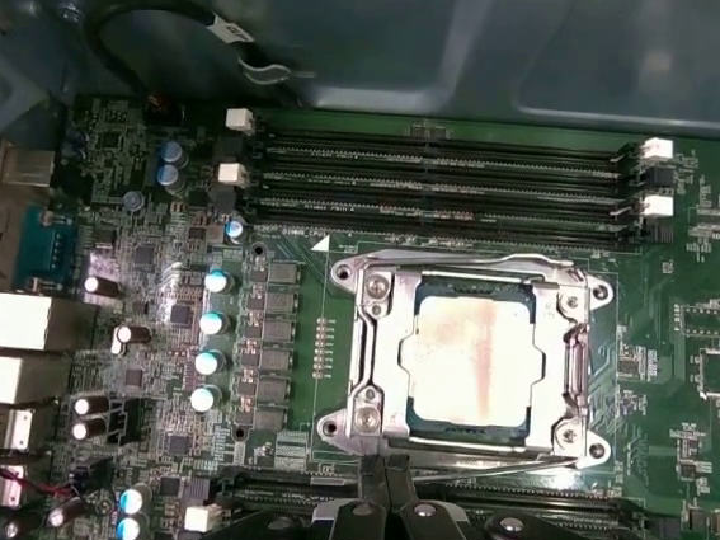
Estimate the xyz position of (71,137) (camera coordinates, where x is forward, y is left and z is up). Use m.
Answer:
(0.190, 0.110, 0.051)

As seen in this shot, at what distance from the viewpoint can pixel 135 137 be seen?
0.641 feet

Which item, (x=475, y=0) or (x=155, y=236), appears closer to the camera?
(x=475, y=0)

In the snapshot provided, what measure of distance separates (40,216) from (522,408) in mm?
186

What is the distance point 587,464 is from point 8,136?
228mm

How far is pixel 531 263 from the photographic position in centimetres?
18.4

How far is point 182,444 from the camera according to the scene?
176 mm

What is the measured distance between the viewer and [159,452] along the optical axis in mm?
177

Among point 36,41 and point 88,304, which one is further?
point 88,304

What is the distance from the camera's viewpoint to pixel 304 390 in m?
0.180

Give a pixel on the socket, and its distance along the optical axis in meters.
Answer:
(471,366), 0.174 meters

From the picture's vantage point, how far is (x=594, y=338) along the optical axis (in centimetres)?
18.3

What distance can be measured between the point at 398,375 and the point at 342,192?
0.229 ft

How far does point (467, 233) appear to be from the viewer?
0.187 meters

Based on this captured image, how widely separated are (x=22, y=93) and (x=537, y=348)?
0.587 ft

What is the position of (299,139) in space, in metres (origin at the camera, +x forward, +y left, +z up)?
(0.190, 0.023, 0.049)

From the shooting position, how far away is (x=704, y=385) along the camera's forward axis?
0.181 m

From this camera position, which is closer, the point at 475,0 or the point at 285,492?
the point at 475,0
